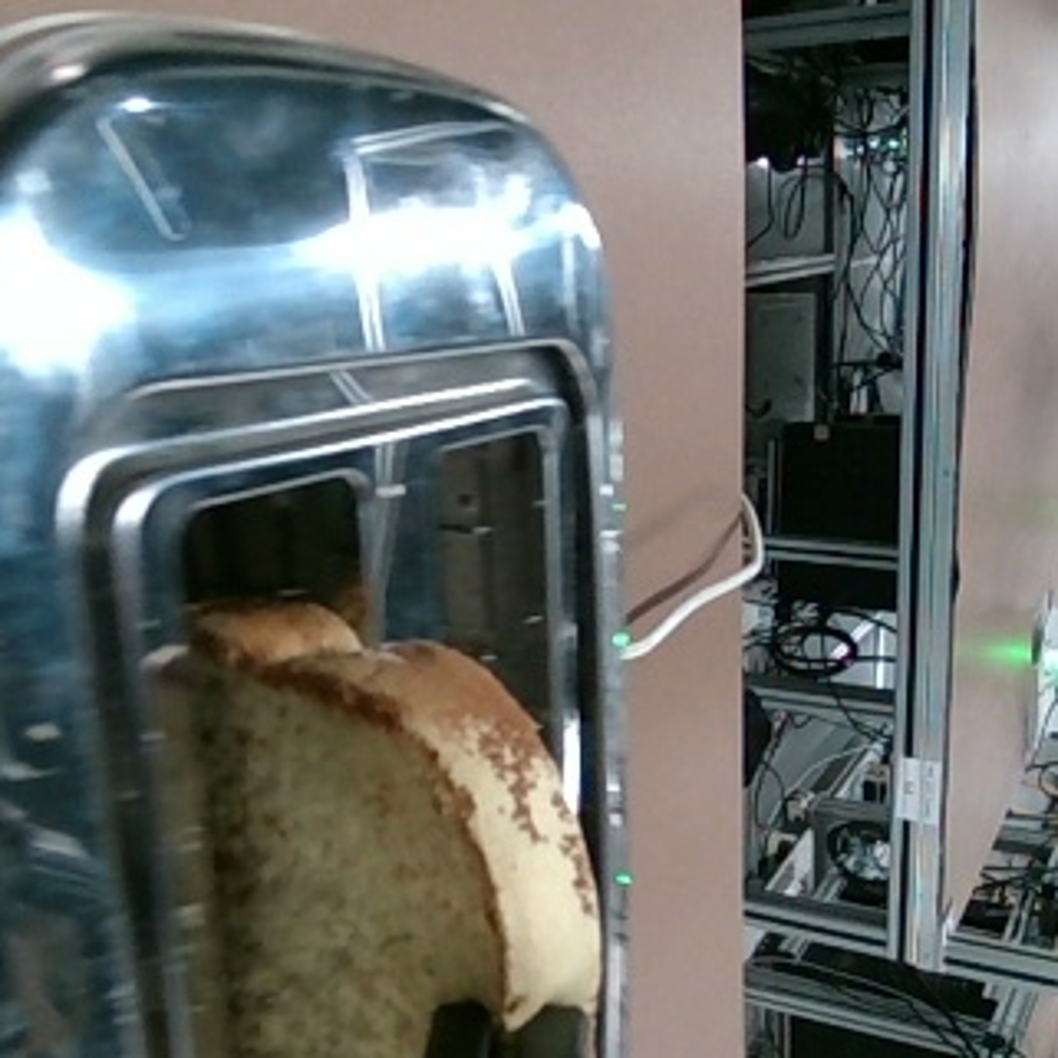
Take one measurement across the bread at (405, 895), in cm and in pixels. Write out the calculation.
True size ≈ 4.9 cm
Endpoints: (182, 919), (591, 876)
Size in the image = sqrt((591 - 182)^2 + (919 - 876)^2) = 411 px
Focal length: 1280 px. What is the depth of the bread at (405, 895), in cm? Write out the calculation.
Depth = focal length * true size / size in the image = 1280 * 4.9 / 411 = 15.3 cm
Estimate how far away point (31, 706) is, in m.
0.131
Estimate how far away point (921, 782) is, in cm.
149.3
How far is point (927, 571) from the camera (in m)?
1.411
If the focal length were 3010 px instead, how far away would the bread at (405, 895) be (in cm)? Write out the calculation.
Depth = focal length * true size / size in the image = 3010 * 4.9 / 411 = 35.9 cm
